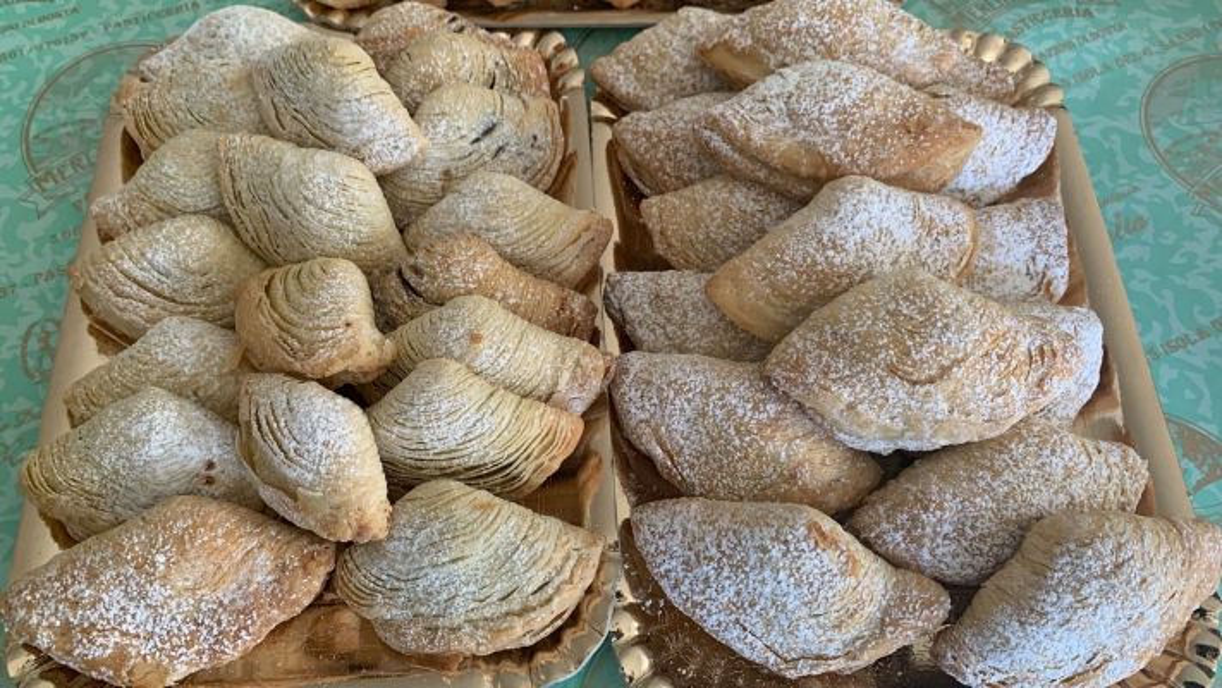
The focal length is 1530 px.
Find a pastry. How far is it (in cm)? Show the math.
Position in the image: (922, 363)
Edges: (763, 367), (1076, 367)
Span in pixels = 1076 - 763 = 313 px
Physical span: about 12.3 cm
Depth = focal length * physical span / span in pixels = 1530 * 12.3 / 313 = 60.1 cm
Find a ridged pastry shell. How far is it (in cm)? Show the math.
Position in the image: (466, 573)
Edges: (336, 580), (597, 566)
Span in pixels = sqrt((597 - 336)^2 + (580 - 566)^2) = 261 px
Physical span: about 9.8 cm
Depth = focal length * physical span / span in pixels = 1530 * 9.8 / 261 = 57.4 cm
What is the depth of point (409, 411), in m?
0.590
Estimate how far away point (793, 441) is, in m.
0.611
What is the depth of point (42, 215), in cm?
79.6
